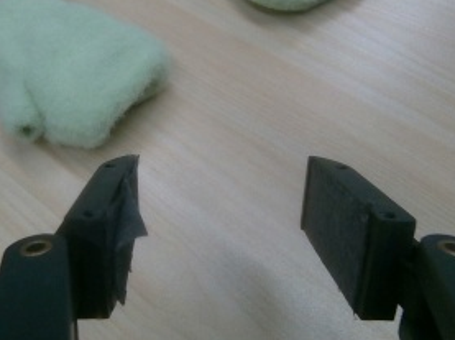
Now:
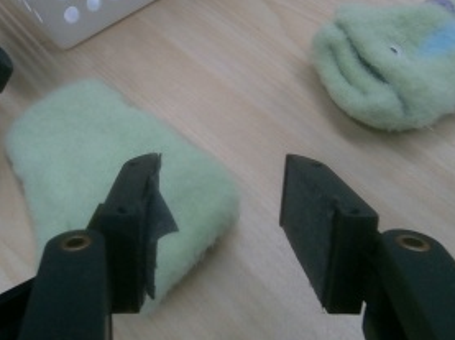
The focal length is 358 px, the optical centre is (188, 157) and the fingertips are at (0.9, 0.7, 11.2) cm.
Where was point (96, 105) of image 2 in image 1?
[39, 4]
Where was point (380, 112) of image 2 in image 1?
out of view
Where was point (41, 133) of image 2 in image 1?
out of view
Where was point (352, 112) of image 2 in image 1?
out of view
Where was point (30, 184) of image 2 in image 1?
out of view
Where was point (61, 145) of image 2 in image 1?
[12, 33]
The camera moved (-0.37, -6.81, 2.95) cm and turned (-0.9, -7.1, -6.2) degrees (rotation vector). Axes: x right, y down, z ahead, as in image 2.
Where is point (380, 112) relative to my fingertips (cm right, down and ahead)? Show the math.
Same point in image 1: out of view, so can't triangulate
Depth by eye ≈ 16.1 cm
Right of the camera = (x - centre x) × depth / focal length = (380 - 188) × 16.1 / 358 = 8.6 cm
Down from the camera = (y - centre y) × depth / focal length = (112 - 157) × 16.1 / 358 = -2.0 cm
From the fingertips = (right, down, depth) - fingertips = (8.6, -2.0, 16.1) - (0.9, 0.7, 11.2) = (7.7, -2.7, 4.9) cm
Between the fingers? no
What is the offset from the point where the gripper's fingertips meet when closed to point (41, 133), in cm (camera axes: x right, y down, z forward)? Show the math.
Same point in image 1: out of view, so can't triangulate
Depth by eye ≈ 17.7 cm
Right of the camera = (x - centre x) × depth / focal length = (41 - 188) × 17.7 / 358 = -7.3 cm
Down from the camera = (y - centre y) × depth / focal length = (133 - 157) × 17.7 / 358 = -1.2 cm
From the fingertips = (right, down, depth) - fingertips = (-7.3, -1.2, 17.7) - (0.9, 0.7, 11.2) = (-8.2, -1.9, 6.5) cm
Between the fingers? no
